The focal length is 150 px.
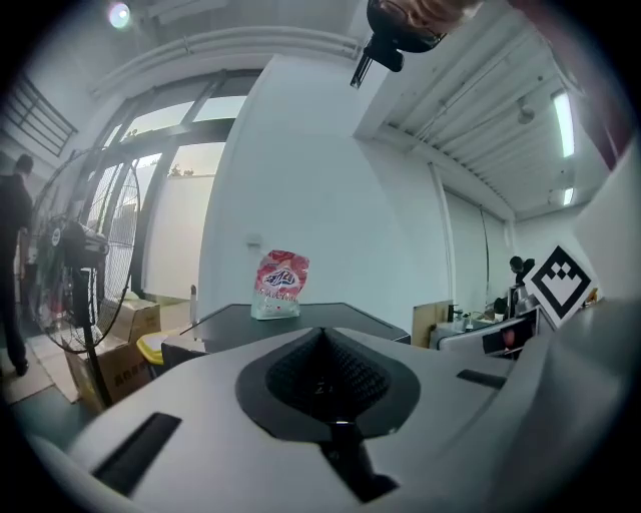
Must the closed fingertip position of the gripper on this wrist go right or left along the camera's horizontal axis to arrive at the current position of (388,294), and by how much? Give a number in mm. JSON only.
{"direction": "right", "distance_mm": 611}

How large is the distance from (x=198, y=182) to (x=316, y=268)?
166.5 cm

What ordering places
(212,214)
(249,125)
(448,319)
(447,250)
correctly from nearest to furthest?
(212,214) < (249,125) < (448,319) < (447,250)

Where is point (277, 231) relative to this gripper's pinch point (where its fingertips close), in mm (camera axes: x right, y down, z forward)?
(-341, -233, 1031)

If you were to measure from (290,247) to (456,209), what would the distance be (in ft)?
9.428

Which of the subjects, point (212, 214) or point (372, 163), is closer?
point (212, 214)

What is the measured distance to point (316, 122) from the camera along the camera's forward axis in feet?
4.611

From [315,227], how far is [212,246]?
82.0cm

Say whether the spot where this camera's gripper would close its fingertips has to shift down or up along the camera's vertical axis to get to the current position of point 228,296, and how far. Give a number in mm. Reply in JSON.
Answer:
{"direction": "down", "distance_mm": 246}

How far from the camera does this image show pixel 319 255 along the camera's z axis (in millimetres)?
1197

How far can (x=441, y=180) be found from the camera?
193.6 cm

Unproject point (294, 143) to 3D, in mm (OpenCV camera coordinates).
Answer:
(-256, -1104, 1292)

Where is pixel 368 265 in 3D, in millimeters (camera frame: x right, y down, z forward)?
(414, 88, 1294)

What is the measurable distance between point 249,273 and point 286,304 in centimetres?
62.9

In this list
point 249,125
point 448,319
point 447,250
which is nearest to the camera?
point 249,125

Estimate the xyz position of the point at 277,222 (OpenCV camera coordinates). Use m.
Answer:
(-0.337, -0.253, 1.151)

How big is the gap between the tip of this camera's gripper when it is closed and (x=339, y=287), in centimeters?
111.8

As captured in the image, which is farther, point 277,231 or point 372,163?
point 372,163

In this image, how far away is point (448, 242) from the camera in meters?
1.631

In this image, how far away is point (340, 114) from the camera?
1.516 meters

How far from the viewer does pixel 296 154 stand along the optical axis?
1278 mm

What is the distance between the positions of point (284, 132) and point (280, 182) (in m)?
0.645

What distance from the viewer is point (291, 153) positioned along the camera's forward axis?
4.159 ft

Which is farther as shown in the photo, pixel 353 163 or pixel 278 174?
pixel 353 163

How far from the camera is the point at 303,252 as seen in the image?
116.9cm

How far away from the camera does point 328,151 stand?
136.8 cm

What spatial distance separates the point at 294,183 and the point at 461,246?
2659mm
